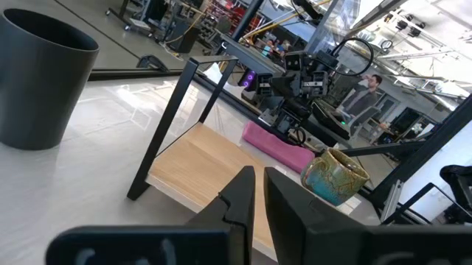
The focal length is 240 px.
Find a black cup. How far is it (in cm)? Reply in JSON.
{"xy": [48, 51], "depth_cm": 21.5}
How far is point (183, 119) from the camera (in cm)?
47.9
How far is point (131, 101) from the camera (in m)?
0.44
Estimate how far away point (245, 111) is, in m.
0.70
